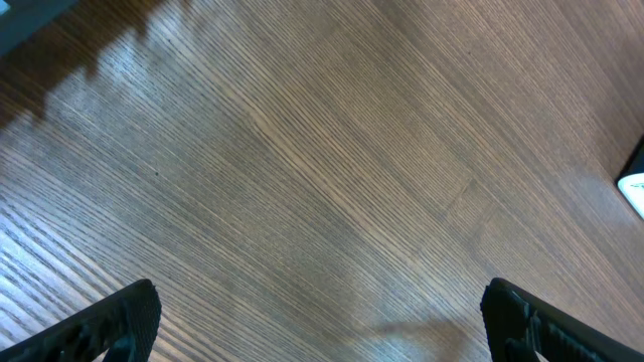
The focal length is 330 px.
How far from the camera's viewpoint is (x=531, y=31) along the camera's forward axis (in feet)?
0.961

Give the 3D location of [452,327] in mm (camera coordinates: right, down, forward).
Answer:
(106, 120, 268)

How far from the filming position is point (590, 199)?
0.317 metres

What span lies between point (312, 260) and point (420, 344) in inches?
4.55

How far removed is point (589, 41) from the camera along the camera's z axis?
31.5cm

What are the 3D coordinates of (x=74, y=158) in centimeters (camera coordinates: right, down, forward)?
(-14.4, -1.4, 18.7)

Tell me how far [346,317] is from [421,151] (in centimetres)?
13.9

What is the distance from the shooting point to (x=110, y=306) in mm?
76

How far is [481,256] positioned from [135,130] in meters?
0.278

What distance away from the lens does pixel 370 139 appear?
0.245 metres

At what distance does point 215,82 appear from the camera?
0.692 ft

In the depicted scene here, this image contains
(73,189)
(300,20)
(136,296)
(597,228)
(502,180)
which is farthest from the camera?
(597,228)

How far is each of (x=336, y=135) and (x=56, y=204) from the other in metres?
0.176

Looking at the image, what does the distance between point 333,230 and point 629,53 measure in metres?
0.362

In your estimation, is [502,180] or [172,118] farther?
[502,180]

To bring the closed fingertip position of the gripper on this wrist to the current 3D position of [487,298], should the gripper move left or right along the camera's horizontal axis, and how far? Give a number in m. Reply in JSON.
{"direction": "right", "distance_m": 0.049}

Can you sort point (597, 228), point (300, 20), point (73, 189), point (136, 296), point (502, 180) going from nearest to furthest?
1. point (136, 296)
2. point (73, 189)
3. point (300, 20)
4. point (502, 180)
5. point (597, 228)

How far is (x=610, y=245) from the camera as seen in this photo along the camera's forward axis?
32.6 centimetres

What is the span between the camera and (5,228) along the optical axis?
0.582 feet

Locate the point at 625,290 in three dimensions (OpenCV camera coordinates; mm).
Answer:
(311, 112, 333)

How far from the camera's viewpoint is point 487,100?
278 millimetres

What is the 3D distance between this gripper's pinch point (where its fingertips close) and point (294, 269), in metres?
0.136

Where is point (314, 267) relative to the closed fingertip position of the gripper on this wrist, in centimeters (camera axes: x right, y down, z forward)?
(-0.5, 2.7, 13.6)

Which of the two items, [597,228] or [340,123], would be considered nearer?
[340,123]

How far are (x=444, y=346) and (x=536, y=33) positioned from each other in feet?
0.946

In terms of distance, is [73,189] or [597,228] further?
[597,228]

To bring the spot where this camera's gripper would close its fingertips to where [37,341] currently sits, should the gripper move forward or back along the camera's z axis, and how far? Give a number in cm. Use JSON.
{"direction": "back", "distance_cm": 3.4}
